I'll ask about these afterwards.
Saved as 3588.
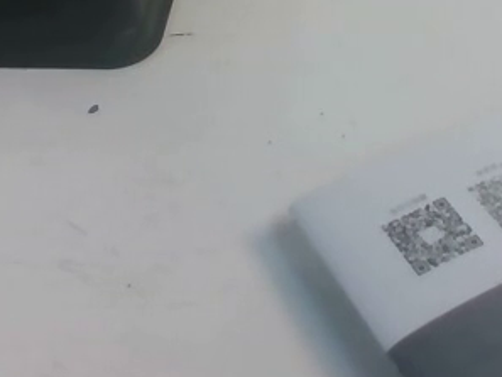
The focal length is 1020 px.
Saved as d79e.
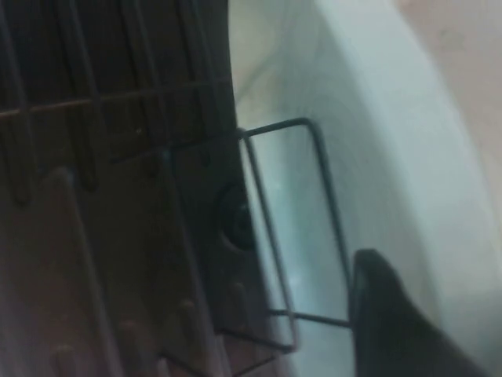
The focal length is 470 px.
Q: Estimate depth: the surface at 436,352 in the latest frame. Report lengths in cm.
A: 7.1 cm
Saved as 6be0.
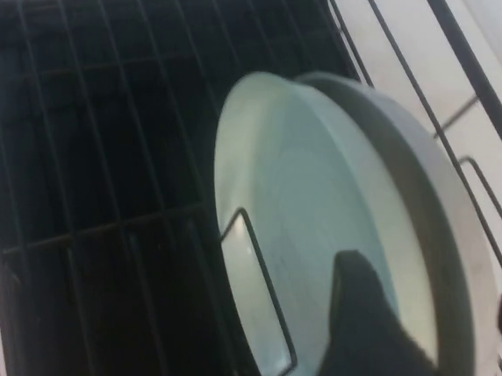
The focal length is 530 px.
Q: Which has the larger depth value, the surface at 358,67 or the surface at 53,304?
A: the surface at 358,67
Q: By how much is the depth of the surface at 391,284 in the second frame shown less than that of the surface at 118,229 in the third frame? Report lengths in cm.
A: 26.3 cm
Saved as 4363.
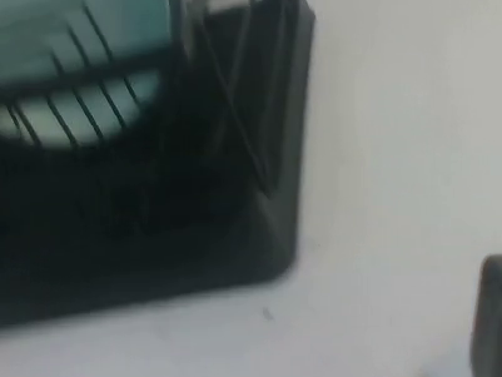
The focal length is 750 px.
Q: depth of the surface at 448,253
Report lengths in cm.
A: 35.9 cm
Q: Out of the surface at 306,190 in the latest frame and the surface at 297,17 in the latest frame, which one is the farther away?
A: the surface at 297,17 in the latest frame
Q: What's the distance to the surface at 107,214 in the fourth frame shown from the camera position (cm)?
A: 41.4 cm
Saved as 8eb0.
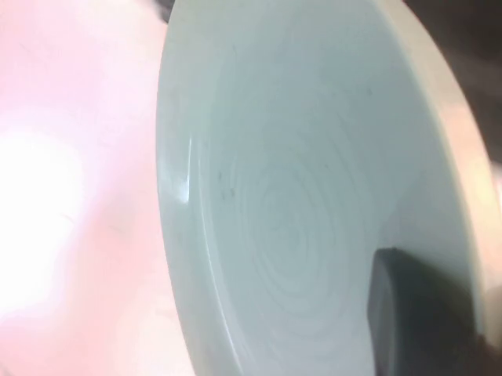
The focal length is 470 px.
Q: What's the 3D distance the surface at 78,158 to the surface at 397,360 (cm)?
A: 42.0 cm
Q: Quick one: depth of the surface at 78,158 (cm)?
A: 44.5 cm
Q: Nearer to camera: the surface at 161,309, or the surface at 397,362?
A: the surface at 397,362
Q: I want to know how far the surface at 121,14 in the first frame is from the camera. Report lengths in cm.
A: 34.7 cm
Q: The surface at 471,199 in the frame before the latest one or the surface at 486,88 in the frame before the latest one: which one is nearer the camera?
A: the surface at 471,199 in the frame before the latest one
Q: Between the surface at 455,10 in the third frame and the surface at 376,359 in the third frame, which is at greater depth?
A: the surface at 455,10 in the third frame
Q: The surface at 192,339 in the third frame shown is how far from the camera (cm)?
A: 34.2 cm
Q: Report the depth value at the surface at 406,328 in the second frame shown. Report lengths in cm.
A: 7.8 cm
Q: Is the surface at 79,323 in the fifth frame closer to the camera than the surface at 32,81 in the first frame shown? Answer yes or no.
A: no
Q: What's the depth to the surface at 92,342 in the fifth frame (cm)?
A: 41.0 cm
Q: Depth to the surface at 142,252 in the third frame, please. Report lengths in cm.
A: 35.5 cm
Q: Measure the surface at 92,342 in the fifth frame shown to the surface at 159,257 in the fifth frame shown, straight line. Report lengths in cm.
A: 9.2 cm
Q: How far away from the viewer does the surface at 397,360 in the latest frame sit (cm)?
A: 6.8 cm
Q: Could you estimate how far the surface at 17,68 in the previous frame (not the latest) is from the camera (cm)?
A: 49.7 cm
